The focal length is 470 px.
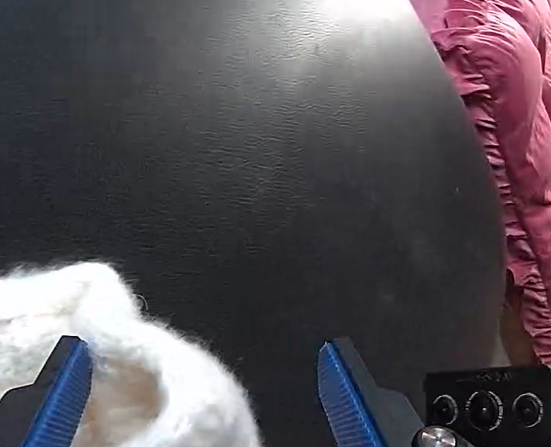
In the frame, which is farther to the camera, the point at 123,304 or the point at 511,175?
the point at 511,175

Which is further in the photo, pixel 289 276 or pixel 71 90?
pixel 289 276

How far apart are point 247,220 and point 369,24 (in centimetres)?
20.7

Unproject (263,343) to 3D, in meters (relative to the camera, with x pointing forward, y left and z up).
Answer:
(0.210, 0.005, -0.054)

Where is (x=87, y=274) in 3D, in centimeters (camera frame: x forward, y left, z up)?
(13.9, 5.9, -1.6)

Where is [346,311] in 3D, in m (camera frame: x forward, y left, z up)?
(0.260, -0.040, -0.049)

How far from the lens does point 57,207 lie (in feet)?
0.478

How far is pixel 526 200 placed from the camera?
2.866 feet

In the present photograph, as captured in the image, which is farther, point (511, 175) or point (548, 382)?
point (511, 175)

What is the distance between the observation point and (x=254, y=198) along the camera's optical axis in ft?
0.705

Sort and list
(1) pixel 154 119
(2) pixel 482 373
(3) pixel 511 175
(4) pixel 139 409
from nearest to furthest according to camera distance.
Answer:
(4) pixel 139 409 → (1) pixel 154 119 → (2) pixel 482 373 → (3) pixel 511 175

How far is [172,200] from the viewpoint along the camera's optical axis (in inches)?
7.13

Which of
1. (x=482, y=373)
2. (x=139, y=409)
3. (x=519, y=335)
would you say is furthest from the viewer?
(x=519, y=335)

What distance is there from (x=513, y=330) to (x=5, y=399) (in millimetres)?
1333

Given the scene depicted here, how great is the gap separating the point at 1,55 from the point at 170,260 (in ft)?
0.326

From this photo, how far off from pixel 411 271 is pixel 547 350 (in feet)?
3.640

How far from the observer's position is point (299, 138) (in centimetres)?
24.5

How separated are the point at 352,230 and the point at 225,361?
0.379 feet

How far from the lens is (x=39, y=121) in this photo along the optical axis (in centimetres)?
14.3

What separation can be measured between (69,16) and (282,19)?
0.429 feet

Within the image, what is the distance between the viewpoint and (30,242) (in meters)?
0.137

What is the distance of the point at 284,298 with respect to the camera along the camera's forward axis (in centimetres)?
22.3

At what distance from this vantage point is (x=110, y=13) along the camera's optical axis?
16.8 centimetres
